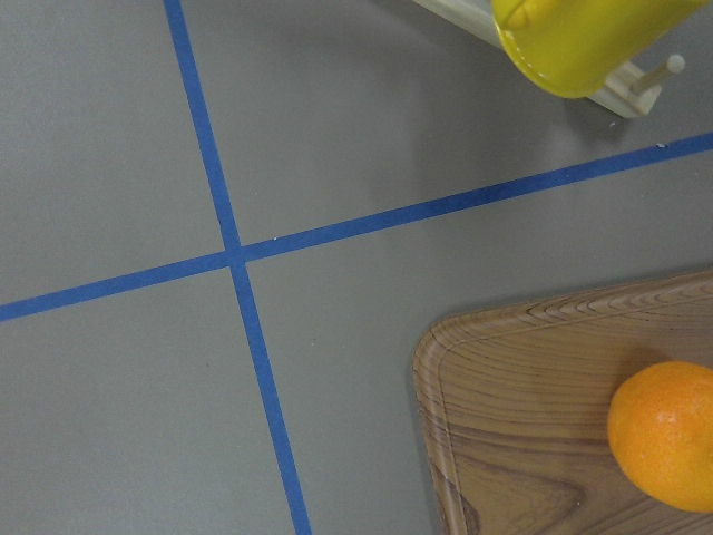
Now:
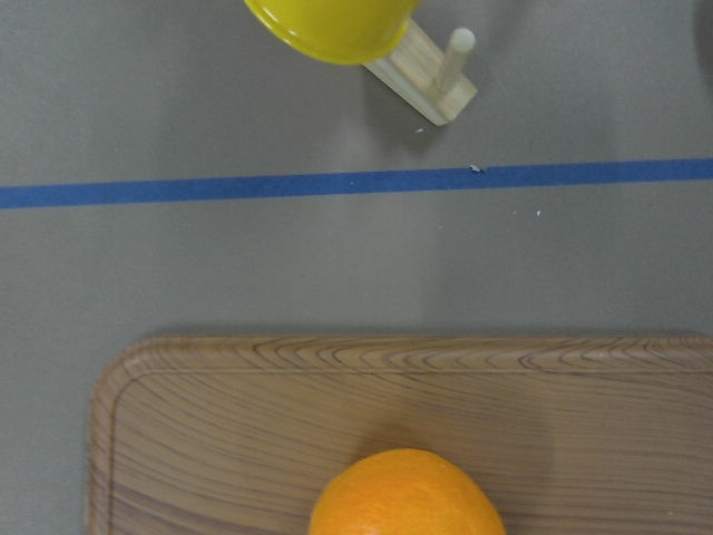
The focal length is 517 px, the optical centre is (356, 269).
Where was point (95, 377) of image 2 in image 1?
[407, 355]
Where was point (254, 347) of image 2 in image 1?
[527, 311]
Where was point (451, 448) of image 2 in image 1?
[687, 357]
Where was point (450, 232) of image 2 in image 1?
[650, 198]
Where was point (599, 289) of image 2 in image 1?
out of view
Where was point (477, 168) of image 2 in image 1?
[662, 145]
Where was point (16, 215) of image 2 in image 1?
[324, 249]
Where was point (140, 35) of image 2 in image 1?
[387, 95]
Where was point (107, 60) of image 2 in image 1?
[366, 120]
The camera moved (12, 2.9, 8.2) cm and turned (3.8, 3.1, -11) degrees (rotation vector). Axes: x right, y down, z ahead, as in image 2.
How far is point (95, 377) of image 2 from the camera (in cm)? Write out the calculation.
Same point in image 1: (407, 355)
Lens distortion: small
Corrected for the turn = (407, 355) rotated by (-3.8, -3.1, 11) degrees = (359, 396)
Shift in x = 359 - 95 = 264 px
Pixels from centre = 359 - 356 = 3 px
Depth = (focal length * move right - pixels from centre * move ahead) / shift = (517 * 12 - 3 * 8.2) / 264 = (6204 - 24.6) / 264 = 6179.4 / 264 = 23.4 cm
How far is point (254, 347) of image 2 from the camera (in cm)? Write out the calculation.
Same point in image 1: (527, 311)
Lens distortion: small
Corrected for the turn = (527, 311) rotated by (-3.8, -3.1, 11) degrees = (484, 374)
Shift in x = 484 - 254 = 230 px
Pixels from centre = 484 - 356 = 128 px
Depth = (focal length * move right - pixels from centre * move ahead) / shift = (517 * 12 - 128 * 8.2) / 230 = (6204 - 1049.6) / 230 = 5154.4 / 230 = 22.4 cm
